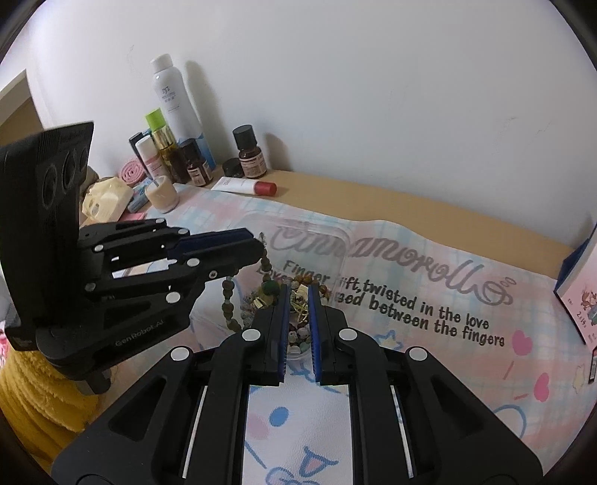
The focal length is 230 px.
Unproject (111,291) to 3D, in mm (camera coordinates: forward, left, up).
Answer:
(82, 90, -27)

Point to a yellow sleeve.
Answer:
(34, 392)

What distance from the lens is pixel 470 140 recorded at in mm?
194

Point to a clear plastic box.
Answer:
(310,231)

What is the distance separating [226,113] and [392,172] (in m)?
0.278

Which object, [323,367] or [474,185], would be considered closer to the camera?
[323,367]

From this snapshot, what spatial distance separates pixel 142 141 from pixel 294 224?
0.323 meters

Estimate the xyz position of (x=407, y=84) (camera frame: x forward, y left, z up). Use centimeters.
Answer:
(19.2, -12.2, 16.8)

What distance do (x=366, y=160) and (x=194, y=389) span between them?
0.307 metres

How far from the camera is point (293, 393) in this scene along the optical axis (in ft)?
0.484

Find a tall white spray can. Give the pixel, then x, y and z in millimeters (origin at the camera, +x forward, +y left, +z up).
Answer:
[174, 97], at (277, 196, 221)

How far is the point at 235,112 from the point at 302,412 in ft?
1.299

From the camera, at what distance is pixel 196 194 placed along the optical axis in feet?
1.130

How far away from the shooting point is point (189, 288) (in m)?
0.104

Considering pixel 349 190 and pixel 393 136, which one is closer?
pixel 393 136

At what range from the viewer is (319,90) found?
245mm

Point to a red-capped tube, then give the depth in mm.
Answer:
[243,185], 316 mm

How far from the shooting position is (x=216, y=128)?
0.363 metres

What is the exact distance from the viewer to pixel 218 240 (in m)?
0.145

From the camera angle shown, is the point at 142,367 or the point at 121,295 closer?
the point at 121,295

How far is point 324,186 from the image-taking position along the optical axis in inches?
12.24
